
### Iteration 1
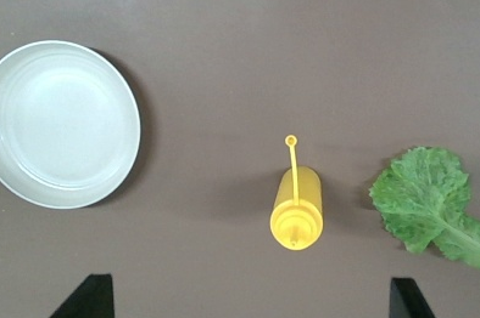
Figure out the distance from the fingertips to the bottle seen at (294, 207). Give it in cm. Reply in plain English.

The bottle seen at (294, 207) is 25.8 cm away.


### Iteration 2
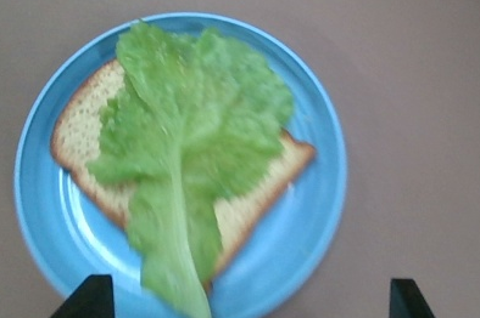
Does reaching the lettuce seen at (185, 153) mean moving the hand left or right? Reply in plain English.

Left for the lettuce seen at (185, 153).

